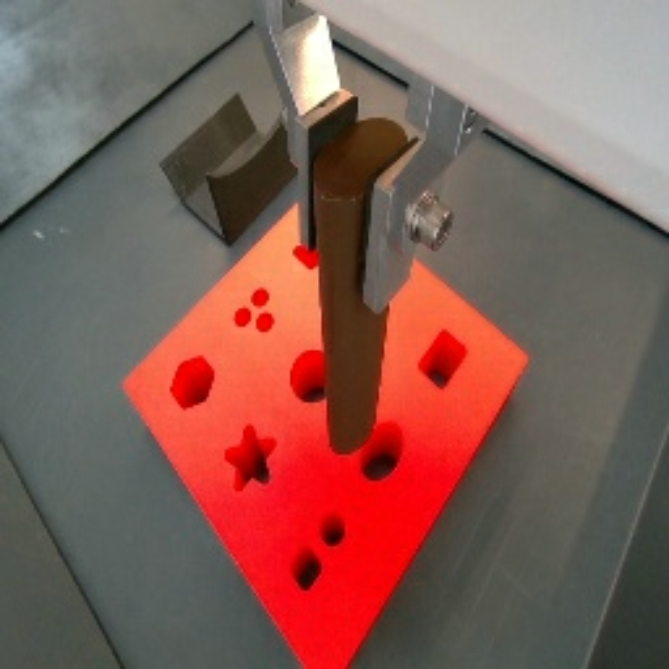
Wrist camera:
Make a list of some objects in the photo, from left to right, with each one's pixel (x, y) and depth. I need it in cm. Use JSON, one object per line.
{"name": "brown curved holder", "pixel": [228, 171], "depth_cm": 39.9}
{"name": "red board with holes", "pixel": [233, 395], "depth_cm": 31.5}
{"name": "brown curved holder", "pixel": [346, 171], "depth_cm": 12.5}

